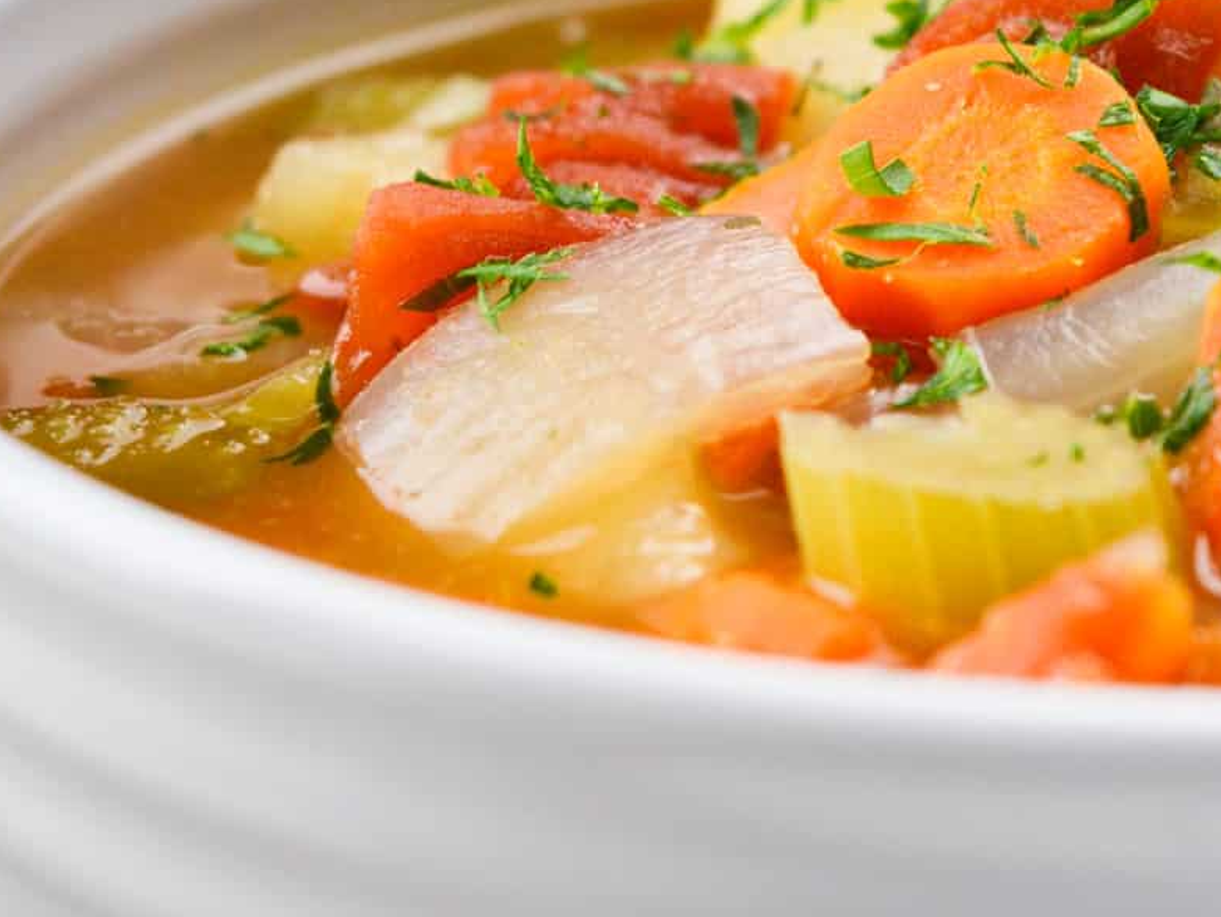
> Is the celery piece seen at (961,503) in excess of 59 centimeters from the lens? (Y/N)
N
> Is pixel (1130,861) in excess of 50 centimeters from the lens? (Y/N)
N
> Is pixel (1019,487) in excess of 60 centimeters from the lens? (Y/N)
N
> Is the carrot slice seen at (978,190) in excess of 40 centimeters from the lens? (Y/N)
N
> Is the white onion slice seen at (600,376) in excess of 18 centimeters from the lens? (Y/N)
Y
